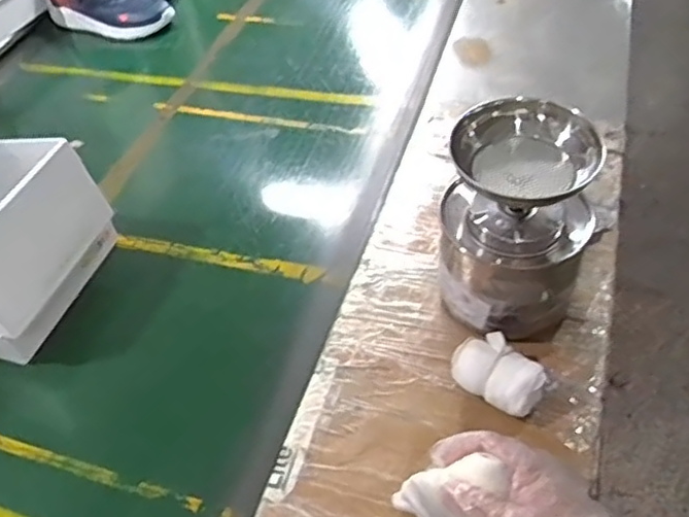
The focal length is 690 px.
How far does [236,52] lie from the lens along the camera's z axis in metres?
1.306

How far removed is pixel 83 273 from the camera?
2.780 feet

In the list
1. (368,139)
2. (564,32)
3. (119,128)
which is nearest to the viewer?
(368,139)

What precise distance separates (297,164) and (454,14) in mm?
486

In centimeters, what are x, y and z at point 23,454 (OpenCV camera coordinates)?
(-31.6, 19.3, 68.1)

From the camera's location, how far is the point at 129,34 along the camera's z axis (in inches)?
51.04

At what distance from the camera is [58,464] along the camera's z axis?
2.197ft

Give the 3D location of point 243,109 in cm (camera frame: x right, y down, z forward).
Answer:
(-15.5, -22.9, 106.4)

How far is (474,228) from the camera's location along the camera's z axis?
643 millimetres

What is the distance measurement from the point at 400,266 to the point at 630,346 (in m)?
1.026

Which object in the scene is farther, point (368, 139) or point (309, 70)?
point (309, 70)

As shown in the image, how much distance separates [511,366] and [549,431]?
69 millimetres

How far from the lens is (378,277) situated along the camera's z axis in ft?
2.499

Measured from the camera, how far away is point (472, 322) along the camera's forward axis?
68.3 cm

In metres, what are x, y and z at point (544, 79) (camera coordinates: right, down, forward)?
(0.311, -0.278, 1.073)

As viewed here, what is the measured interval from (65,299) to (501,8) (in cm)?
83.0

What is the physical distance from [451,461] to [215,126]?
68.7 cm

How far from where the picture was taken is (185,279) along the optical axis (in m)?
0.840

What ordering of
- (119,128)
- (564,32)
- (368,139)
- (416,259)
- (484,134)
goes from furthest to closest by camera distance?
(119,128)
(564,32)
(368,139)
(416,259)
(484,134)

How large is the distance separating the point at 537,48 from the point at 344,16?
1.288 feet

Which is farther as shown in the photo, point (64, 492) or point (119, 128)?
point (119, 128)

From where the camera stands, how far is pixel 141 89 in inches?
49.03

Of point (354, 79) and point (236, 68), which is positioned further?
point (236, 68)
